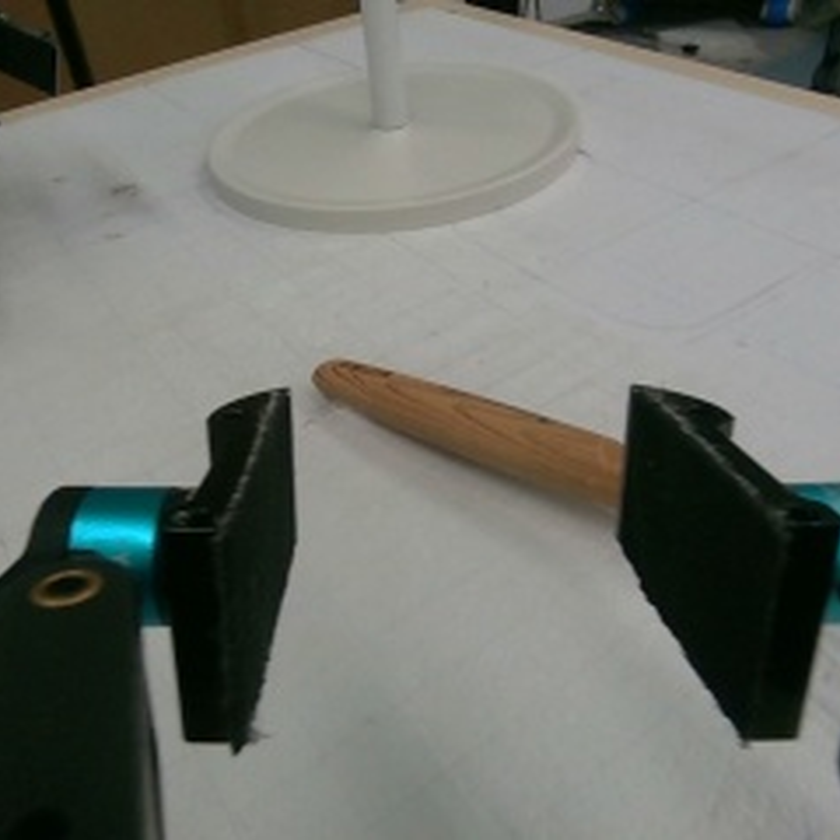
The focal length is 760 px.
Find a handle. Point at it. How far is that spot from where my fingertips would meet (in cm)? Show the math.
Where the fingertips would meet: pixel (440, 477), depth ≈ 11.2 cm
Handle: pixel (547, 453), depth ≈ 21.3 cm
Forward = object depth − fingertip depth = 21.3 − 11.2 = 10.1 cm
Right of the fingertips ≈ 3.8 cm
Down from the fingertips ≈ 0.1 cm
Straight-line distance = √(forward² + right² + down²) = √(10.1² + 3.8² + 0.1²) = 10.8 cm
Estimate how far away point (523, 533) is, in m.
0.217
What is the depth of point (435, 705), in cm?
18.0
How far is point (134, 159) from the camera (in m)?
0.463
